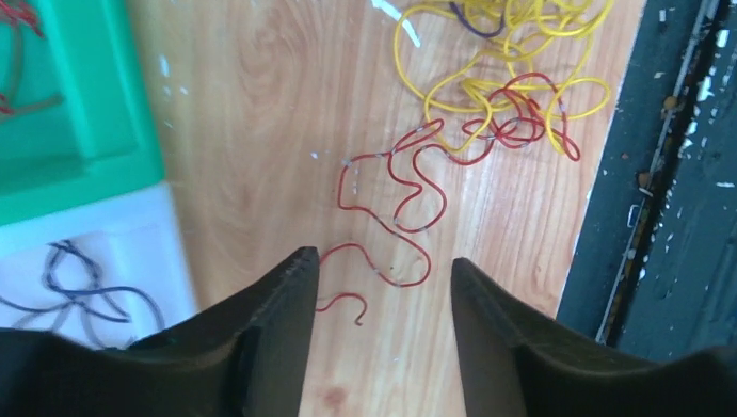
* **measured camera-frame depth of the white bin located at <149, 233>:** 0.20 m
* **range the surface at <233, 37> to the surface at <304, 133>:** 0.05 m
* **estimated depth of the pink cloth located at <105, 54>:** Not in this picture
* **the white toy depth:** Not in frame
